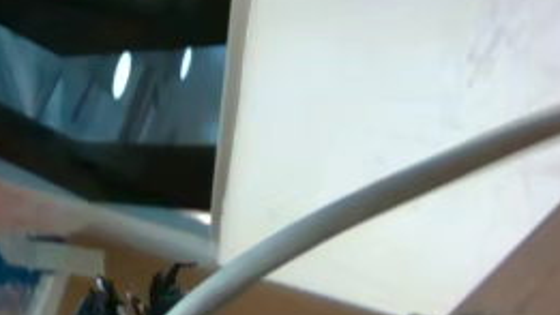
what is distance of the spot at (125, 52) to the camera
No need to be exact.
The camera is 86 centimeters from the spot at (125, 52).
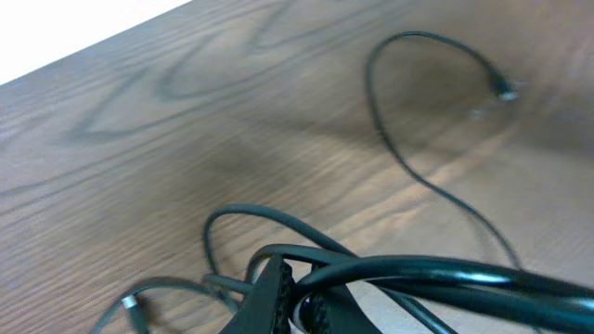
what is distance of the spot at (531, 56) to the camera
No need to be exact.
The camera is 35 centimeters from the spot at (531, 56).
